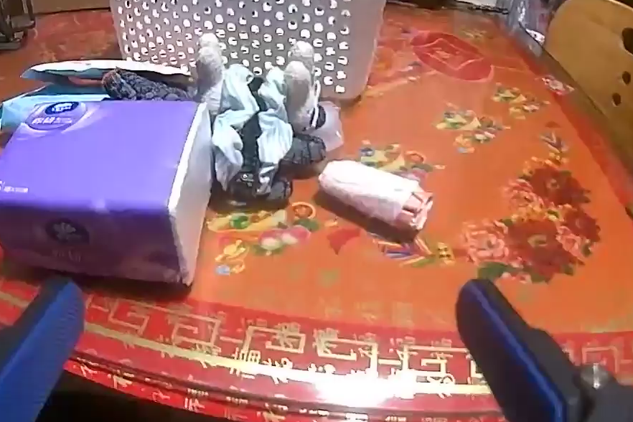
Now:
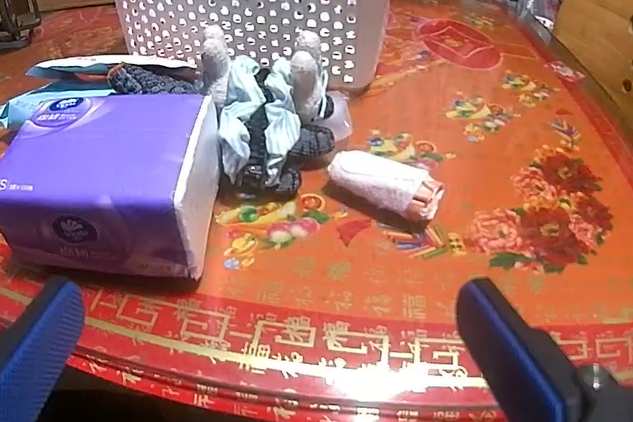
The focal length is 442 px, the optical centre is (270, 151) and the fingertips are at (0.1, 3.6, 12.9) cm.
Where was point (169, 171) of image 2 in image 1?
[164, 177]
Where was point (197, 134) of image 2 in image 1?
[191, 141]
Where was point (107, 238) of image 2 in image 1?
[100, 242]
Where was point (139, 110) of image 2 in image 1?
[134, 115]
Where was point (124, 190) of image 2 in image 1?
[119, 194]
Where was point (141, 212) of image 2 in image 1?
[135, 216]
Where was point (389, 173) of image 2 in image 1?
[380, 183]
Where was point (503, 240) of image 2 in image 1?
[491, 251]
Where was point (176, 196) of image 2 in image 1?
[170, 201]
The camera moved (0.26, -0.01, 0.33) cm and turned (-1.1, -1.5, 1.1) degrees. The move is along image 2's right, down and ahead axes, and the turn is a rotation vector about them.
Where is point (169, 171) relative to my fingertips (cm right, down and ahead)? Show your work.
Match in image 1: (164, 177)
Lens distortion: small
Corrected for the turn = (164, 177) rotated by (1.1, 1.5, -1.1) degrees = (177, 170)
Disparity in x = 177 − 169 = 8 px, too small to triangulate
Estimated depth ≈ 20.9 cm
Right of the camera = (x − centre x) × depth / focal length = (169 − 270) × 20.9 / 442 = -4.8 cm
Down from the camera = (y − centre y) × depth / focal length = (171 − 151) × 20.9 / 442 = 0.9 cm
Offset = (right, down, depth) − fingertips = (-4.8, 0.9, 20.9) − (0.1, 3.6, 12.9) = (-4.9, -2.7, 8.0) cm
Between the fingers? no
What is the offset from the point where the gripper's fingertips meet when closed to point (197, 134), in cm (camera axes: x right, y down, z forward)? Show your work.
Match in image 1: (191, 141)
Lens distortion: small
Corrected for the turn = (191, 141) rotated by (1.1, 1.5, -1.1) degrees = (203, 134)
Disparity in x = 203 − 197 = 6 px, too small to triangulate
Estimated depth ≈ 23.5 cm
Right of the camera = (x − centre x) × depth / focal length = (197 − 270) × 23.5 / 442 = -3.9 cm
Down from the camera = (y − centre y) × depth / focal length = (134 − 151) × 23.5 / 442 = -0.9 cm
Offset = (right, down, depth) − fingertips = (-3.9, -0.9, 23.5) − (0.1, 3.6, 12.9) = (-4.0, -4.5, 10.6) cm
Between the fingers? no
